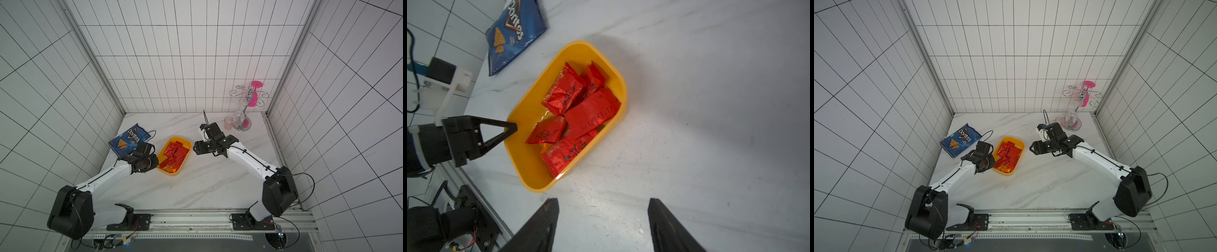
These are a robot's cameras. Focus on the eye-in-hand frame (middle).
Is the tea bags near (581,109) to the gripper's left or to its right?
Left.

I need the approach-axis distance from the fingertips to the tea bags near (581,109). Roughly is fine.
Around 18 cm.

